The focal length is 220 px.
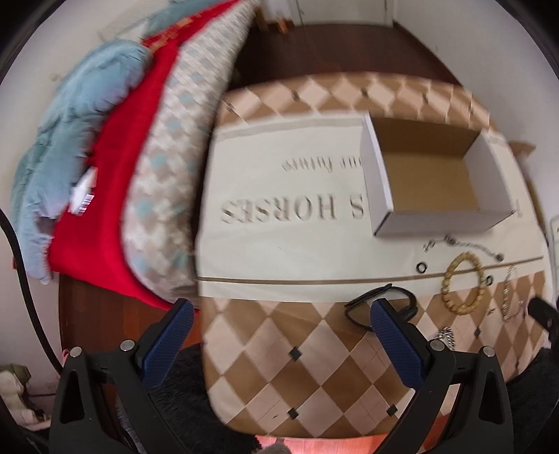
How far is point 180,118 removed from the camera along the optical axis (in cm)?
35.1

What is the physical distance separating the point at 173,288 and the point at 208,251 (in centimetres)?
12.5

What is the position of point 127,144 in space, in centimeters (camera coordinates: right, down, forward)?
(-29.3, -17.8, 30.4)

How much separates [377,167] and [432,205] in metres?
0.11

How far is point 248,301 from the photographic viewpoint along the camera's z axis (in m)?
0.24

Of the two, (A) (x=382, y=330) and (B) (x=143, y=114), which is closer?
(A) (x=382, y=330)

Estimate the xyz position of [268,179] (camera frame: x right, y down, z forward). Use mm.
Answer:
(-16, -76, 275)

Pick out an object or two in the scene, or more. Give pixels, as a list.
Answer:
- blue duvet (70, 139)
- black band (409, 312)

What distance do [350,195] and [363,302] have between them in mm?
127

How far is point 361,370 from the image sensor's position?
0.19 m

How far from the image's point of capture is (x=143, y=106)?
13.24 inches

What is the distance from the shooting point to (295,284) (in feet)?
0.76

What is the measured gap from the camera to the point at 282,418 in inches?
7.50

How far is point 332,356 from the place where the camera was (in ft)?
0.67

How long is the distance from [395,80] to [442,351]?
0.44 m

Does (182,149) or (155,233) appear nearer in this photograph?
(155,233)

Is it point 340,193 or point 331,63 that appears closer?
point 340,193

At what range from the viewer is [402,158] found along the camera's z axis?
0.798 ft
